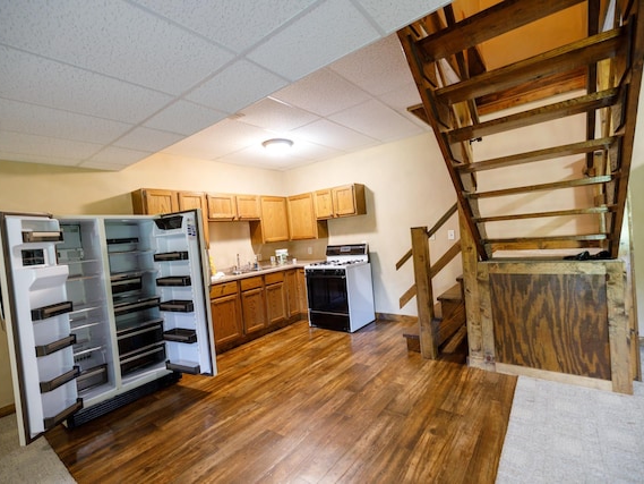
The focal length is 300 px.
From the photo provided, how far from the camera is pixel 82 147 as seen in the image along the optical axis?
2876mm

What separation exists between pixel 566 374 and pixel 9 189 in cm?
549

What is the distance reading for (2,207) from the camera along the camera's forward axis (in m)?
2.97

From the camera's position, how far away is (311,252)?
5.56m

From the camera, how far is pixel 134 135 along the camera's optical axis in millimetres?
2716

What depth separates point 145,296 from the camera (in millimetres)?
3360

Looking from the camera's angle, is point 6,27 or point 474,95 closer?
point 6,27

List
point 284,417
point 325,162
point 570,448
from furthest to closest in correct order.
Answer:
1. point 325,162
2. point 284,417
3. point 570,448

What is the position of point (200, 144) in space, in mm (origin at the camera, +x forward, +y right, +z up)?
(3880, -1570, 1267)

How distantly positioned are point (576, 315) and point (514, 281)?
0.50 m

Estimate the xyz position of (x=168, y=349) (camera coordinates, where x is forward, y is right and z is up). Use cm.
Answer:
(323, -166, -116)

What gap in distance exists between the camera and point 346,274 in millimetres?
4193

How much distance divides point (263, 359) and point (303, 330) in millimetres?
1075

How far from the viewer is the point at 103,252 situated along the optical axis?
2.80 metres

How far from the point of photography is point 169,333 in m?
3.15

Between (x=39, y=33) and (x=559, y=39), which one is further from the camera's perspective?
(x=559, y=39)

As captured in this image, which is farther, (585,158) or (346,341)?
(346,341)

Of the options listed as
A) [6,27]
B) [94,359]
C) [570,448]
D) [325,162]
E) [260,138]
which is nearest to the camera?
[6,27]

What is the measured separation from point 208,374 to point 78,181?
8.68 feet

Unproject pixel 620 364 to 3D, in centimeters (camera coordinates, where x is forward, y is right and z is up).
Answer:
(225, 232, -95)

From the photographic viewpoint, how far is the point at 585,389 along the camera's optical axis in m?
2.37

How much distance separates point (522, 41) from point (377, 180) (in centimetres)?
237

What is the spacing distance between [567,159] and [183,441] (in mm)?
4531
